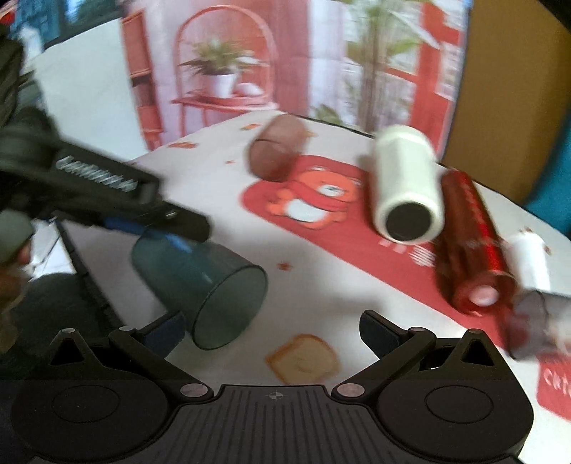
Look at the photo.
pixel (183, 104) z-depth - 34 in
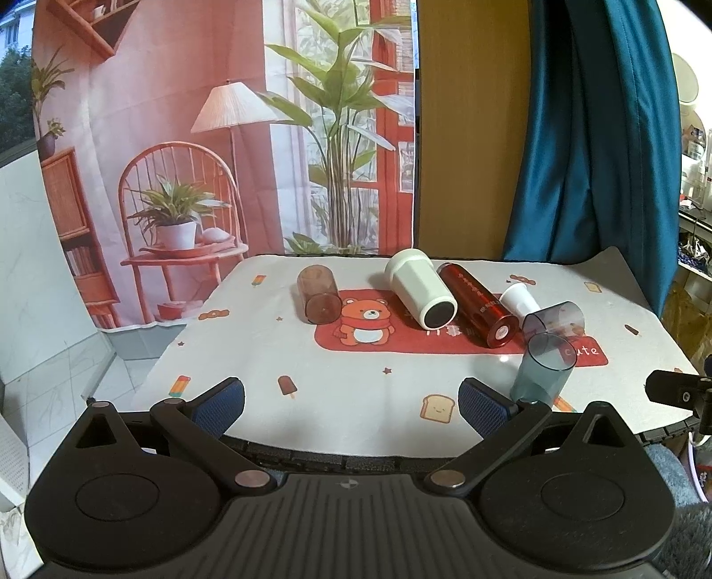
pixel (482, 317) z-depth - 19 in
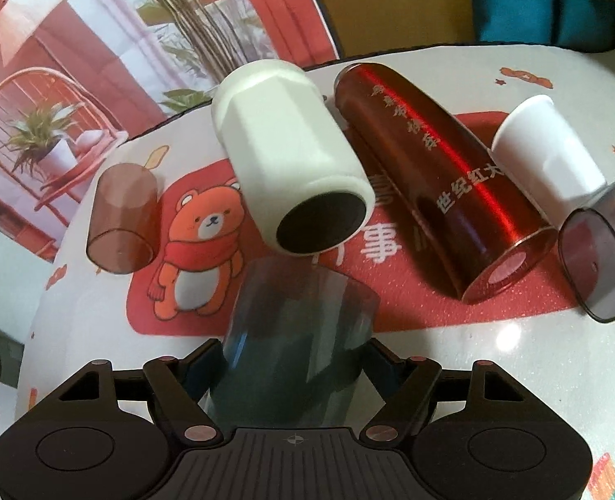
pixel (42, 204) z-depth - 27 in
